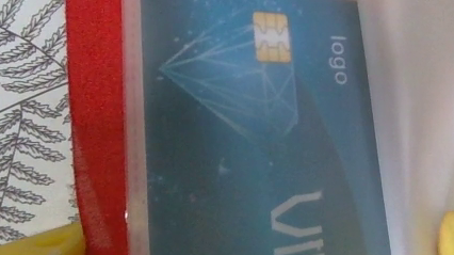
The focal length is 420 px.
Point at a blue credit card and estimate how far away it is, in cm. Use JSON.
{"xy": [270, 245], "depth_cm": 8.4}
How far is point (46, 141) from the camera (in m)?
0.100
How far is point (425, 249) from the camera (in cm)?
9.1
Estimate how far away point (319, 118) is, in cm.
9.3
